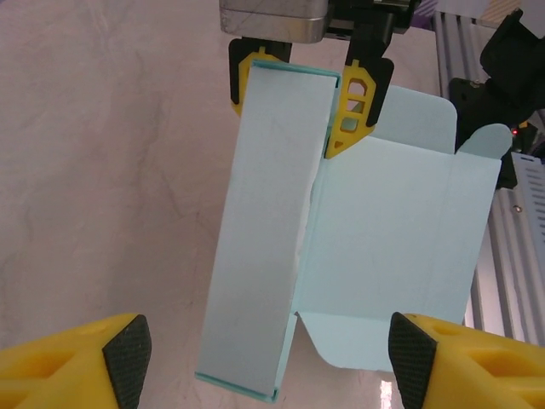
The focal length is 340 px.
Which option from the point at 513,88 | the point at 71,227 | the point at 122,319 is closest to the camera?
the point at 122,319

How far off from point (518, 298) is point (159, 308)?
35.9 cm

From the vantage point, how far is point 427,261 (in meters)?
0.26

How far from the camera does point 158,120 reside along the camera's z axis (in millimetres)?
426

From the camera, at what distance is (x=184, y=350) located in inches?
11.32

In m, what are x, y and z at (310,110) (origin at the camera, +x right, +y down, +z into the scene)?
(0.018, -0.040, 0.142)

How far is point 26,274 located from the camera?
309 millimetres

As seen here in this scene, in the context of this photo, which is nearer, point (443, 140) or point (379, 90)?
point (379, 90)

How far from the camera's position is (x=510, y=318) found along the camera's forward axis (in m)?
0.33

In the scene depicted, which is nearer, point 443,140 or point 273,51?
point 273,51

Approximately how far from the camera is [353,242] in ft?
0.83

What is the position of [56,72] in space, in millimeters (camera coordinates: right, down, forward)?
(-291, -183, 456)

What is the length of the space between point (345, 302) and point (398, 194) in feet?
0.30

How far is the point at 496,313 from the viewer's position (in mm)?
328

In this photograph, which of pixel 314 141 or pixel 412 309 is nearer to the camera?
pixel 314 141

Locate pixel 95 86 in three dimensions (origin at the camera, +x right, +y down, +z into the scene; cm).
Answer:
(-23.2, -16.1, 44.8)

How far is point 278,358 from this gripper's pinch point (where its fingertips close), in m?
0.07

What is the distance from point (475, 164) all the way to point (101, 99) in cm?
43.4

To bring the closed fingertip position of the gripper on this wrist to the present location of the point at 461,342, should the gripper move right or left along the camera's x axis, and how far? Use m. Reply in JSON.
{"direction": "right", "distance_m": 0.041}

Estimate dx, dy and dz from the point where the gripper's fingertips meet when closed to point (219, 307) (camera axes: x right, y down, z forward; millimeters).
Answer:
(-23, 11, 60)

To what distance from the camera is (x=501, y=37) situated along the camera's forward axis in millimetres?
368

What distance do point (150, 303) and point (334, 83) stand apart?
256mm

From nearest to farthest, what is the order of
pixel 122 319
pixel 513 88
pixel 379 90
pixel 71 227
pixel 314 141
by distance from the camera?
pixel 122 319
pixel 314 141
pixel 379 90
pixel 71 227
pixel 513 88

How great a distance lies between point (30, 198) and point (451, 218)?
40.7 centimetres

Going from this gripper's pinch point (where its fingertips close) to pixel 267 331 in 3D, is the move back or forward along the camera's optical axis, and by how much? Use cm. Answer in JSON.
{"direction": "forward", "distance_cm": 5.6}

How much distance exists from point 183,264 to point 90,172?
15.8 cm

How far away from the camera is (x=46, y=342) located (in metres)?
0.07
